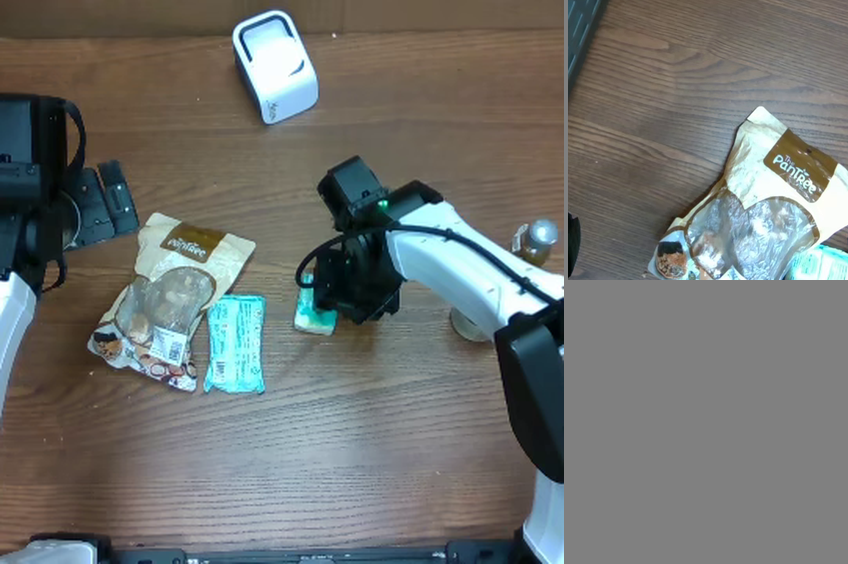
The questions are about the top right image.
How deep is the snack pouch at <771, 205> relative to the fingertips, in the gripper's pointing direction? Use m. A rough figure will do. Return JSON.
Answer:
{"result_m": 0.15}
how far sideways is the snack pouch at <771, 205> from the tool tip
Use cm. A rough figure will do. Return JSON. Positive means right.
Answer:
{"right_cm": 7}
